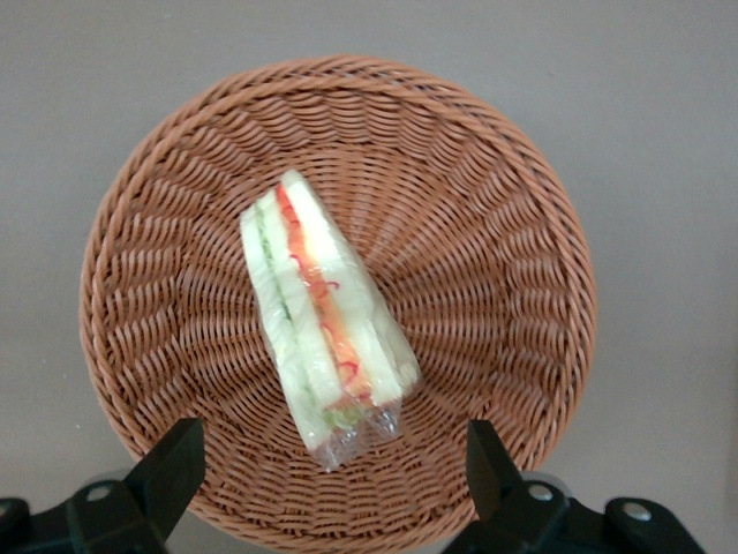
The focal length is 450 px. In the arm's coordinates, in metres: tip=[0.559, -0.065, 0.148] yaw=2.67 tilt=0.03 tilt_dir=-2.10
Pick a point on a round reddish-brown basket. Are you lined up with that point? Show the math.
Round reddish-brown basket: at (457, 216)
Spot straight below the gripper: (341, 407)
Offset right in the picture ≈ 0.067 m
Offset up in the picture ≈ 0.077 m
Picture right, in the arm's axes = (cos(yaw), sin(yaw)) = (cos(2.67), sin(2.67)) = (-0.891, 0.454)
Picture up, in the arm's axes = (-sin(yaw), cos(yaw)) = (-0.454, -0.891)
Move = offset right · picture right + offset up · picture up = 0.067 · (-0.891, 0.454) + 0.077 · (-0.454, -0.891) = (-0.095, -0.038) m
Target = tip + move = (0.559, -0.065) + (-0.095, -0.038) = (0.464, -0.103) m
Length of the move = √((-0.095)² + (-0.038)²) = 0.102 m
Lined up (within 0.02 m)? 0.102 ≥ 0.02, so no
